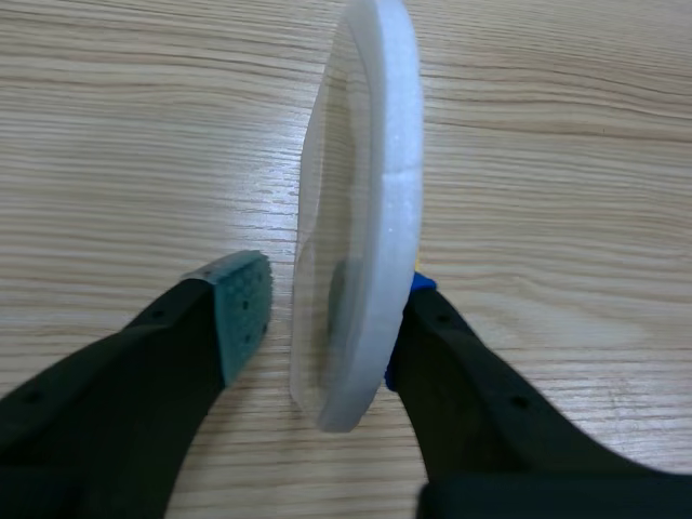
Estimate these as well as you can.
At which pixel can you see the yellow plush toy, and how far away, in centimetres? This photo doesn't show any yellow plush toy.
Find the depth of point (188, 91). It's roughly 16.3 centimeters from the lens.
